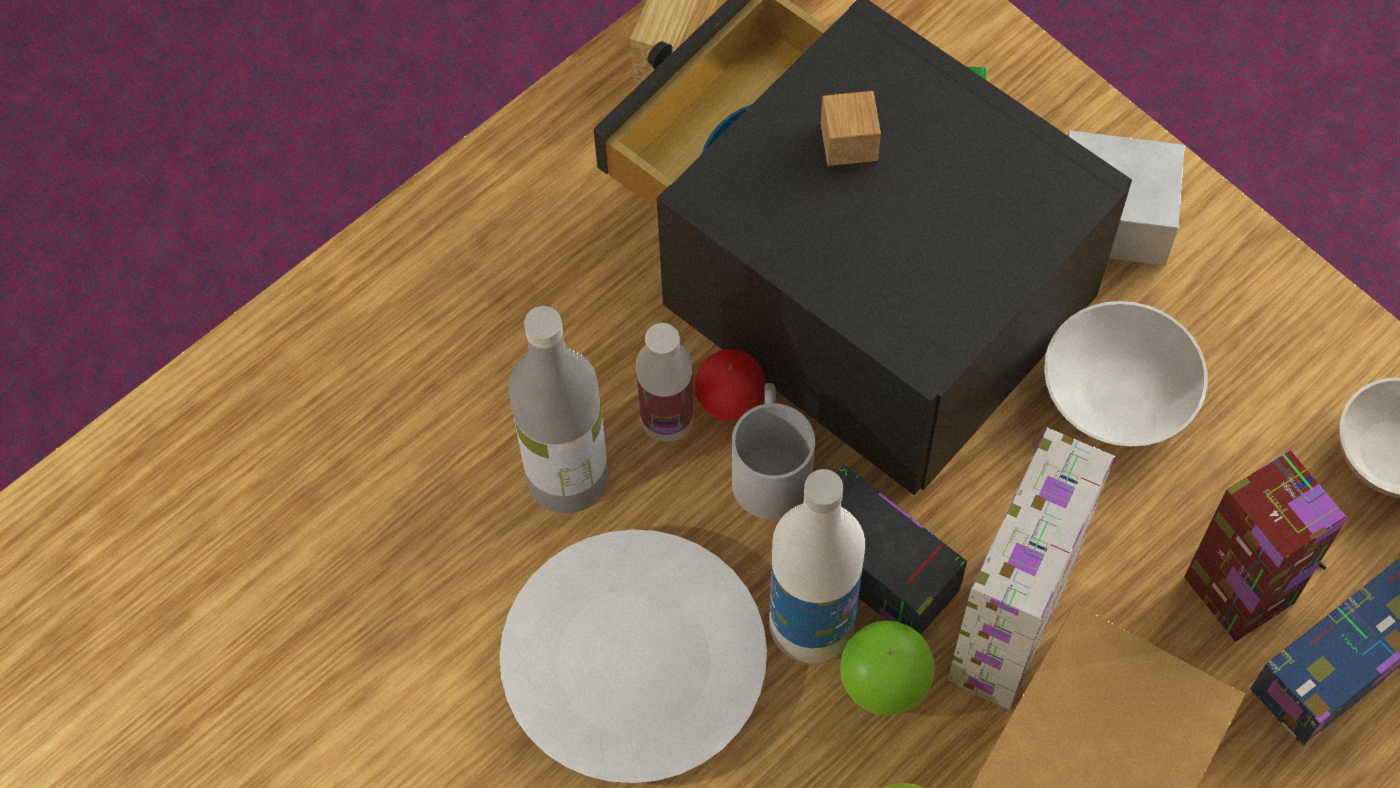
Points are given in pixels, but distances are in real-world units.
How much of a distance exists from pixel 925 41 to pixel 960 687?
58.4cm

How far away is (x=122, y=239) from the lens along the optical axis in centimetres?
328.3

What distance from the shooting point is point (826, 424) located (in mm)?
2094

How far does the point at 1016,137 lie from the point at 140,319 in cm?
163.2

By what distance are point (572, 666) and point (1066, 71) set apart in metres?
0.793

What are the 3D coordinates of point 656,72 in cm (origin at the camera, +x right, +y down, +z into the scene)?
(-4.0, -29.5, 206.8)

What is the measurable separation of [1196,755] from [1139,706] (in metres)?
0.061

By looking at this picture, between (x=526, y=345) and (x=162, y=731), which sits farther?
(x=526, y=345)

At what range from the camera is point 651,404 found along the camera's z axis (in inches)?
80.08

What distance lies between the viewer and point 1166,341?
2.112m

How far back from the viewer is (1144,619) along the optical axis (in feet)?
6.608

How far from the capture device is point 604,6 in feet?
11.332

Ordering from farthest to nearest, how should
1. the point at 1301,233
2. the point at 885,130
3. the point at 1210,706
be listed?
the point at 1301,233
the point at 885,130
the point at 1210,706

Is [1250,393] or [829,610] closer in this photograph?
[829,610]

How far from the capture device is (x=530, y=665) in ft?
6.527

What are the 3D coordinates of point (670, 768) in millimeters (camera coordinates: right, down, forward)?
(-25, 322, 1938)

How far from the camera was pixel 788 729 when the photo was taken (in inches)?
77.70
